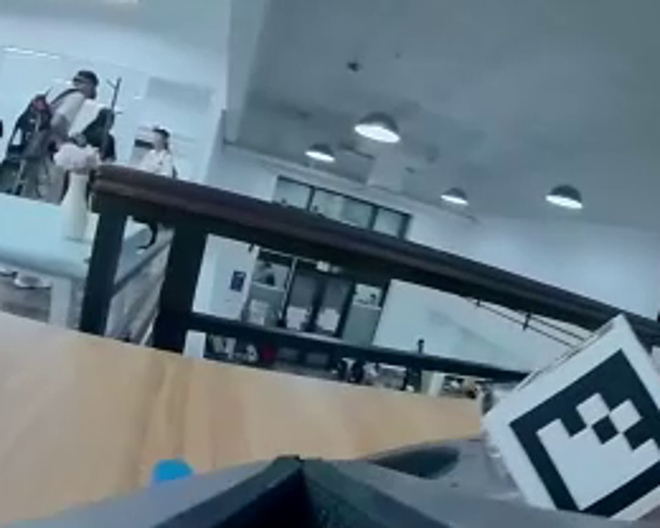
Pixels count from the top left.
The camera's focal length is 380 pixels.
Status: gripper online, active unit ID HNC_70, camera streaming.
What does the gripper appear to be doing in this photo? It seems to be held over or near a wooden surface, but no object is clearly being grasped, so the exact task can't be told.
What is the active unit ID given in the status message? HNC_70
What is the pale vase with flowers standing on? The vase appears to be standing on a white table at the left.
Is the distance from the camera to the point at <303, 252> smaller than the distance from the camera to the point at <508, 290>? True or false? true
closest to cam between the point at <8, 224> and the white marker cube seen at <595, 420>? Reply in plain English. Looking at the point at <8, 224> and the white marker cube seen at <595, 420>, the camera sits closer to the white marker cube seen at <595, 420>.
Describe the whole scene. A tilted view shows a light wooden surface with a dark railing-like frame behind it, in a bright room with white walls and round ceiling lamps. People stand at the upper left near a white table, and shelves are visible in the background. Dark gripper parts and a black-and-white patterned marker show at the bottom.
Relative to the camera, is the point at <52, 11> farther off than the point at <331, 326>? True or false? false
